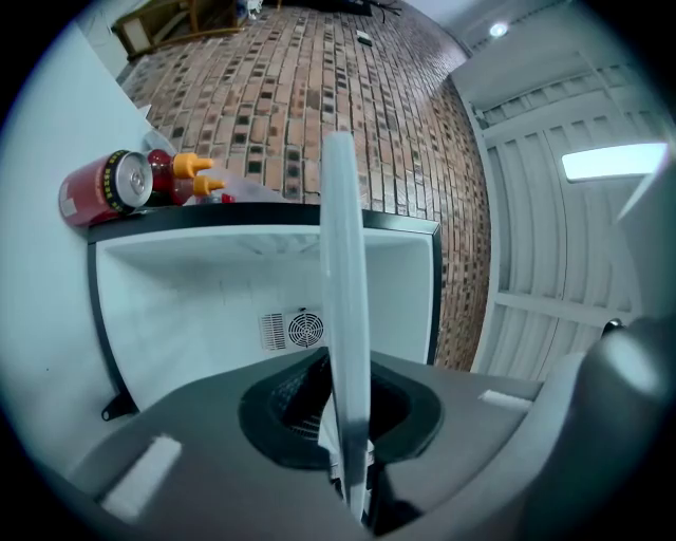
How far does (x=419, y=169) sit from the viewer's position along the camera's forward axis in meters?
0.630

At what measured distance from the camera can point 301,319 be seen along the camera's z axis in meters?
0.343

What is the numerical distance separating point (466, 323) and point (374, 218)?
4.001ft

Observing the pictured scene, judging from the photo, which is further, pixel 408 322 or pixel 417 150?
pixel 417 150

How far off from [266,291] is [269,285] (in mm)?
13

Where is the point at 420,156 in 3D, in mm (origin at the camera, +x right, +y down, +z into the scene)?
(406, -556, 630)

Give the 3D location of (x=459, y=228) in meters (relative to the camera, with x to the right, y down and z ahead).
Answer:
(0.706, -0.240, 0.773)

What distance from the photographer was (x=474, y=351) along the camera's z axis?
1065 mm

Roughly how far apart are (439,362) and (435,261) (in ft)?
3.384

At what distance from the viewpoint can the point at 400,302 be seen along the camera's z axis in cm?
24.2

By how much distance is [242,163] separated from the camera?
0.387 metres

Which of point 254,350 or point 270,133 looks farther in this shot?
point 270,133

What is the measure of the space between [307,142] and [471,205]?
3.444ft

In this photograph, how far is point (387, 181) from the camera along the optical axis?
56.8cm

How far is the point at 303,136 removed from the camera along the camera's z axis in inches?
17.35

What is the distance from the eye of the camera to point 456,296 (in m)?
0.813

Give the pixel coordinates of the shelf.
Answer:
[344, 317]

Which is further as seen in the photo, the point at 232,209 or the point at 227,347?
the point at 227,347
